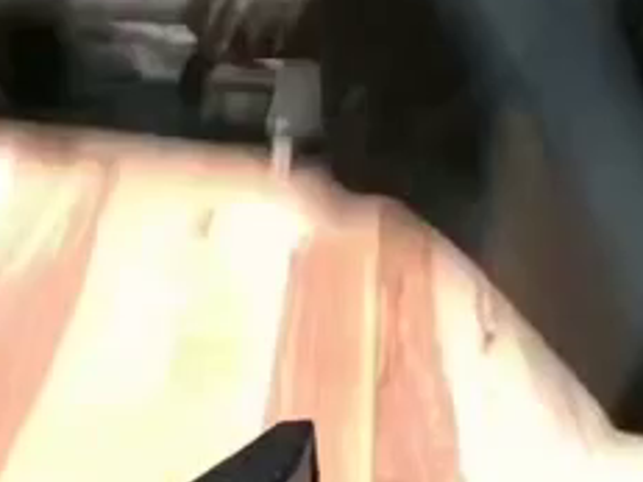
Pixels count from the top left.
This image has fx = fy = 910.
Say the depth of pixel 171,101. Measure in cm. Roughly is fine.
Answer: That's 56 cm.
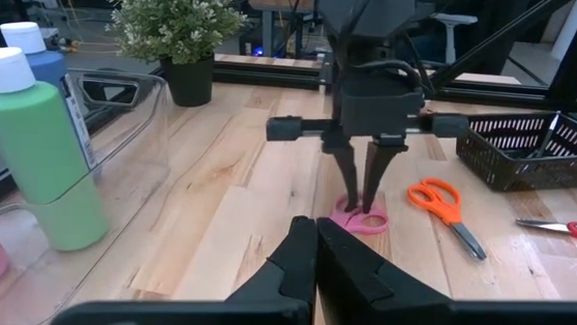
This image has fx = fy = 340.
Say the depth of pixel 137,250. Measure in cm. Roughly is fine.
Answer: That's 30 cm.
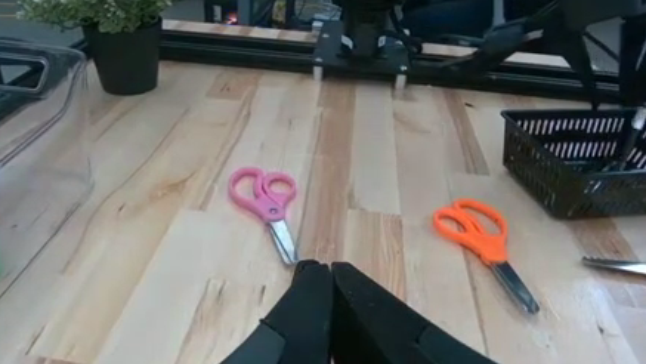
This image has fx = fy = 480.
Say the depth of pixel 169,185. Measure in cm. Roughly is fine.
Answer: That's 40 cm.
